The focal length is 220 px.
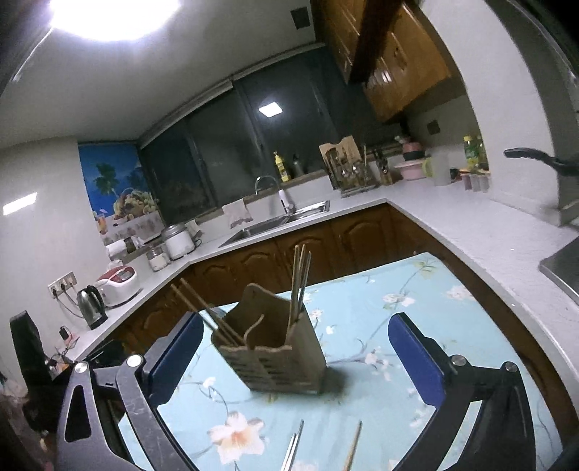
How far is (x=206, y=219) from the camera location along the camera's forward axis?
6.701 feet

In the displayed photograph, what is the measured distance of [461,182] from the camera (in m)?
0.891

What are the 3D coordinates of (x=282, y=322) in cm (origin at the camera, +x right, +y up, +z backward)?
(-1.8, -11.4, -33.6)

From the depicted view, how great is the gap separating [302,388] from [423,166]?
113.2 cm

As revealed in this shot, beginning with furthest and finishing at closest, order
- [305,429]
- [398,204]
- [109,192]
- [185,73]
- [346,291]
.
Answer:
1. [109,192]
2. [185,73]
3. [398,204]
4. [346,291]
5. [305,429]

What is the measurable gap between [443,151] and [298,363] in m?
1.555

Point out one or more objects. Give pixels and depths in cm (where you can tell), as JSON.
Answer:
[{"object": "white L-shaped counter", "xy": [470, 221], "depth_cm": 50.2}, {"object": "kettle", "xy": [91, 304]}, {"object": "loose wooden chopstick", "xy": [353, 449]}, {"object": "metal utensil", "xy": [293, 449]}, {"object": "wooden utensil holder", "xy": [275, 357], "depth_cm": 28.6}]

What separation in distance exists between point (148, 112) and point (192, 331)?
2.460 m

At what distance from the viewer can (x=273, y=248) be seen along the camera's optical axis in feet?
4.616

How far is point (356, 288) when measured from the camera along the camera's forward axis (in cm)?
55.0

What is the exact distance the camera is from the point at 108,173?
1547 mm

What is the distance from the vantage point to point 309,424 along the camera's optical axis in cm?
25.1

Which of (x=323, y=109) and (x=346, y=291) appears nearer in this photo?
(x=346, y=291)

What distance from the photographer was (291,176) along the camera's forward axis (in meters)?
1.823

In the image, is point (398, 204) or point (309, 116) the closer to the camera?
point (398, 204)

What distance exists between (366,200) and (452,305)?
1.000m

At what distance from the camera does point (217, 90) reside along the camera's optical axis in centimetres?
169.8

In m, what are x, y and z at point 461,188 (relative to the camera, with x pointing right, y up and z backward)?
(0.791, 0.282, -0.808)
